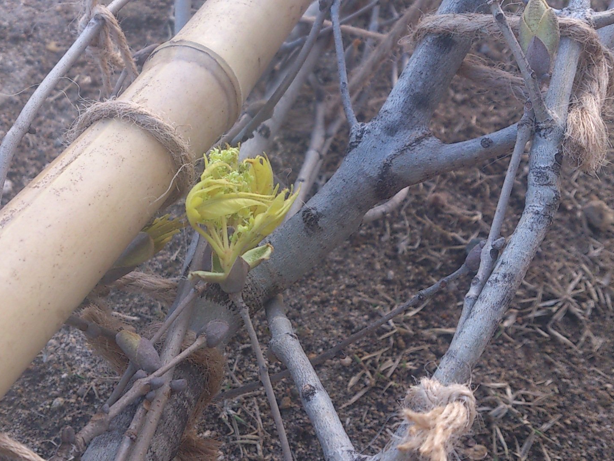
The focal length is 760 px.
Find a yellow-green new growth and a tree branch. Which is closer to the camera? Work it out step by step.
Yellow-green new growth: at (236, 207), depth: about 33.9 cm
Tree branch: at (263, 377), depth: about 37.6 cm
Compare the depths: 33.9 < 37.6
Closer to the camera: yellow-green new growth
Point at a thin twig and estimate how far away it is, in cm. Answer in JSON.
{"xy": [360, 333], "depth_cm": 45.5}
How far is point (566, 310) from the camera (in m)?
0.543
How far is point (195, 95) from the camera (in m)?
0.392
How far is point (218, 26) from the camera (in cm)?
41.6
